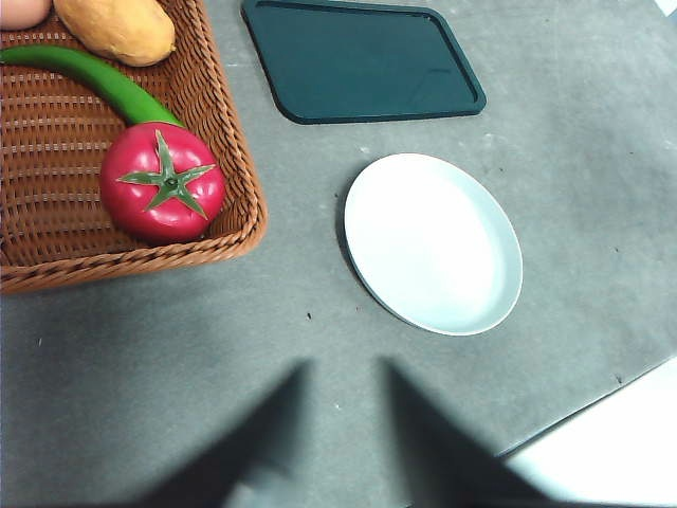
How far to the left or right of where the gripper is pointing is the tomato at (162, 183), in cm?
11.5 left
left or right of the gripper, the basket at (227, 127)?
left
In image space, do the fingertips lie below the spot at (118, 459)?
no
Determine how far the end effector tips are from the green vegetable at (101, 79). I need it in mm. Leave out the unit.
339
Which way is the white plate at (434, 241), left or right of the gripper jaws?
right
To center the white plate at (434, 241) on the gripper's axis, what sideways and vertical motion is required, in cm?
8.3 right; 7.9 down
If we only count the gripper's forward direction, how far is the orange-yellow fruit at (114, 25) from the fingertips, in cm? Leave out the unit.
29.3
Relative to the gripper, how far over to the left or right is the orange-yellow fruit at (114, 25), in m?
0.174 left
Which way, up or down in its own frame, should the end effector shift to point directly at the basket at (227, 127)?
up
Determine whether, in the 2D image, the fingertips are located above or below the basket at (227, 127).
below
